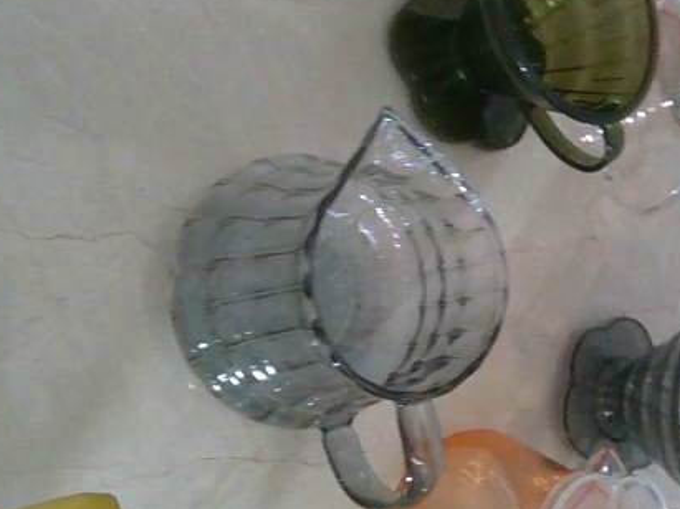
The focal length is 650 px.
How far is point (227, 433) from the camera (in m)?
0.26
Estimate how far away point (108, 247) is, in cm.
23.9
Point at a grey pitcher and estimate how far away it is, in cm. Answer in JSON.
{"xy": [340, 288], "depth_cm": 28.9}
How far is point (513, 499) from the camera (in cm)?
31.6
